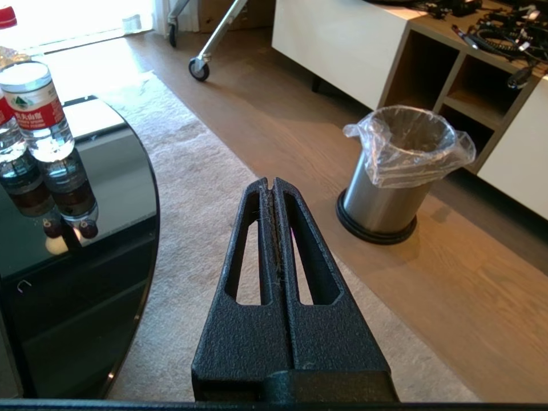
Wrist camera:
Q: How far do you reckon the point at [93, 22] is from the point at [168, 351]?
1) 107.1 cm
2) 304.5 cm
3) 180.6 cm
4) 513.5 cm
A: 3
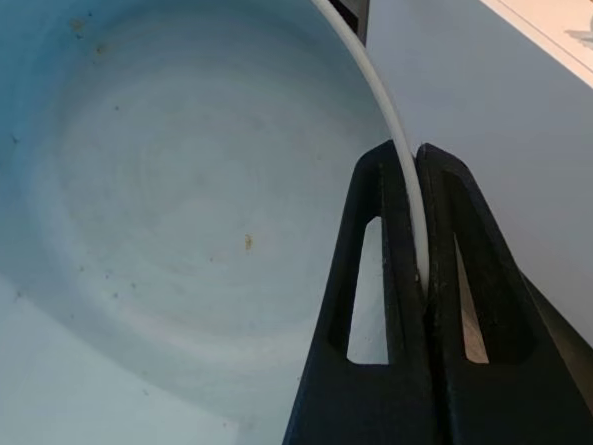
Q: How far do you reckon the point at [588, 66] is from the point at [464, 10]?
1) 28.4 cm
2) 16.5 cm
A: 2
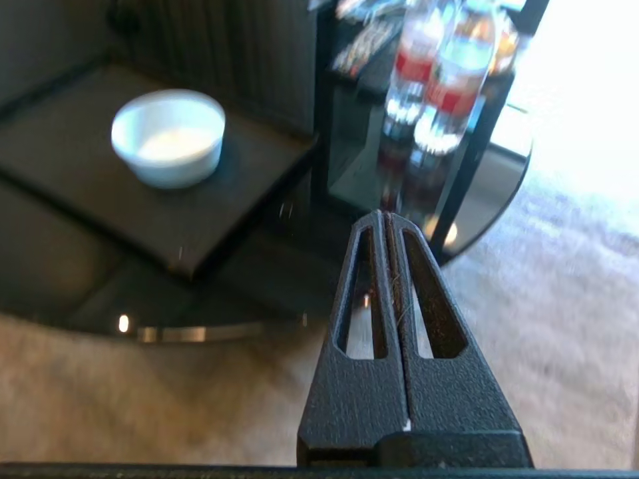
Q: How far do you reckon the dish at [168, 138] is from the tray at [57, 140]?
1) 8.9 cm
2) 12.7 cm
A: 2
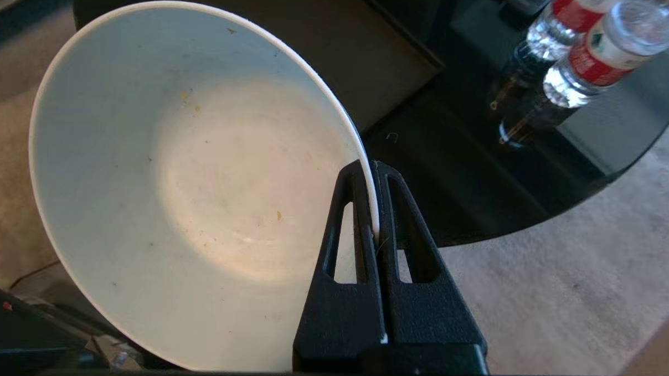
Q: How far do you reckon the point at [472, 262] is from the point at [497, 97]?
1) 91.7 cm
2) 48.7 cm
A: 2
